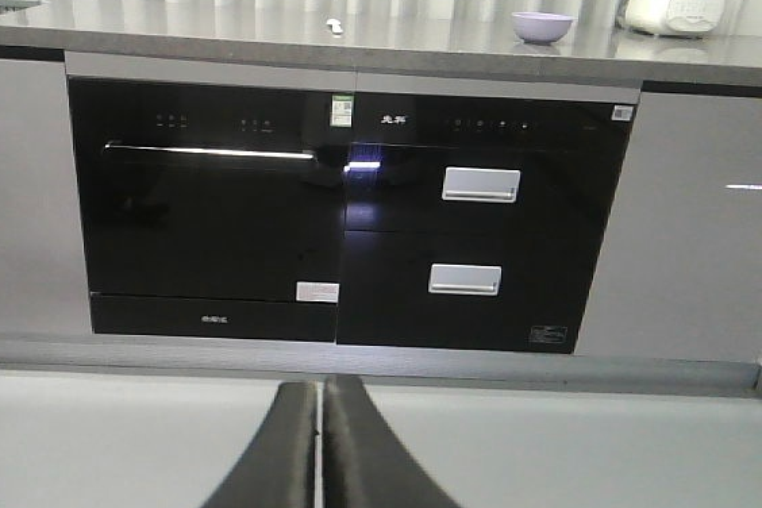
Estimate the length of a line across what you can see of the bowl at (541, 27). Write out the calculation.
True size ≈ 11.5 cm
Edges: (514, 27), (569, 27)
Size in pixels = 569 - 514 = 55 px
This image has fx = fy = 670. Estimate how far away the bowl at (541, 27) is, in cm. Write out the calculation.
Depth = focal length × true size / size in pixels = 670 × 11.5 / 55 = 140.1 cm
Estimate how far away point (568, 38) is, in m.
1.618
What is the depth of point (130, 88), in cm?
137.5
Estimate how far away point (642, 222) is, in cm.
151.7
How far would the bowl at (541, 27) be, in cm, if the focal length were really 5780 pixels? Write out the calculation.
Depth = focal length × true size / size in pixels = 5780 × 11.5 / 55 = 1208.5 cm
